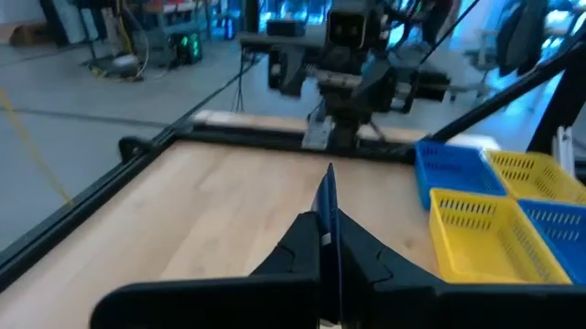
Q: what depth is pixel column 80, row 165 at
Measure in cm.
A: 214.2 cm
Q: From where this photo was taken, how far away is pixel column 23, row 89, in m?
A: 3.552 m
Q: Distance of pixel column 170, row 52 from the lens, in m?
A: 4.555 m
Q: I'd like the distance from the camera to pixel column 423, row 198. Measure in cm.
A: 47.2 cm
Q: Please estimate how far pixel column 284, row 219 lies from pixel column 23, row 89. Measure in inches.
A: 182.3 in
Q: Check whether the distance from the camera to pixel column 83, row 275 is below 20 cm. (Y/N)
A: N
